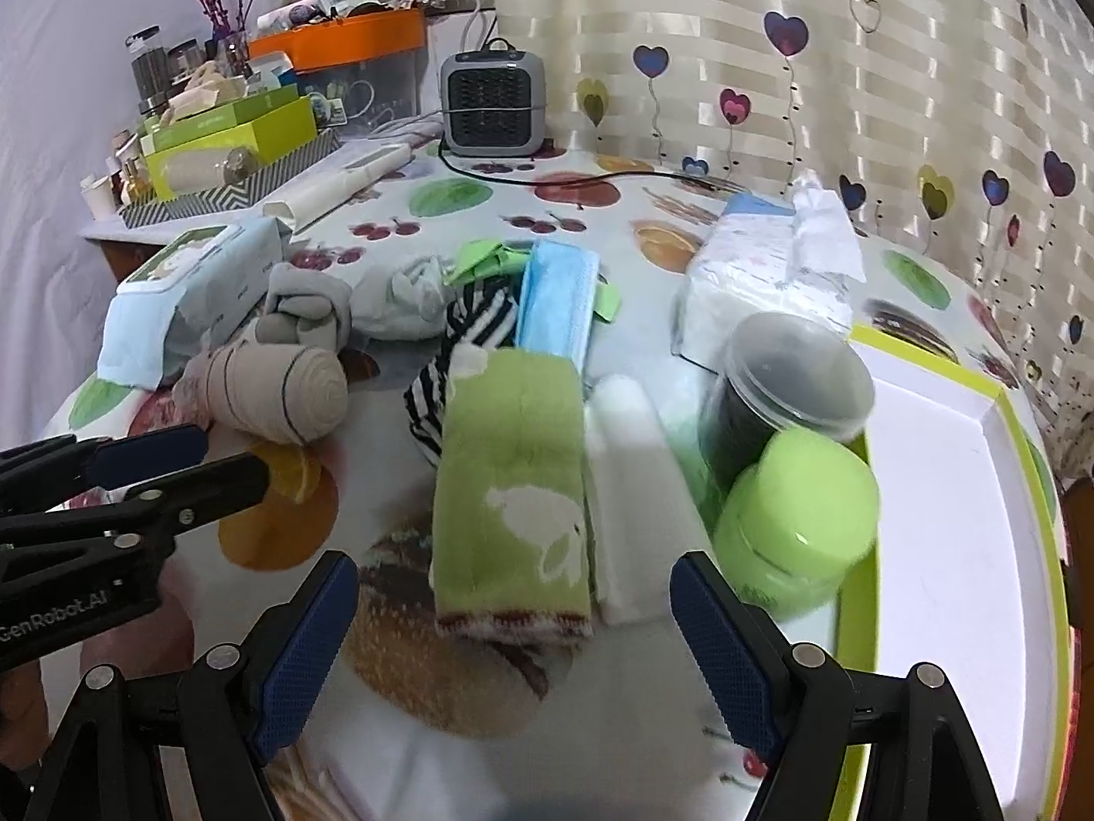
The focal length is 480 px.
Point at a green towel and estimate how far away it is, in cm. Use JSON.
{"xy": [511, 579], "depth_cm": 14.2}
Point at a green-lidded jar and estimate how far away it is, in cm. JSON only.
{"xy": [798, 520], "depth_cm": 12.2}
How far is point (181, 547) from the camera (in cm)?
18.8
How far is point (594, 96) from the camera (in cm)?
52.7
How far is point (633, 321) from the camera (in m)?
0.277
